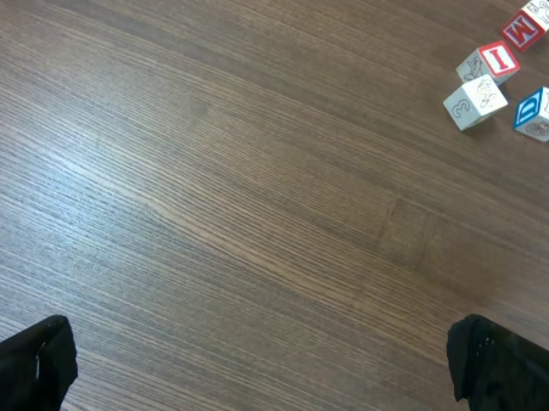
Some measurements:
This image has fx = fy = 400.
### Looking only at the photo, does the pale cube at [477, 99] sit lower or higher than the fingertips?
Higher

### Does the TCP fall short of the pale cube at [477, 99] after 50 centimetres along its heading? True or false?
False

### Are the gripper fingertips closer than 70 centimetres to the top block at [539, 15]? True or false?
True

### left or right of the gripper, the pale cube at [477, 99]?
Right

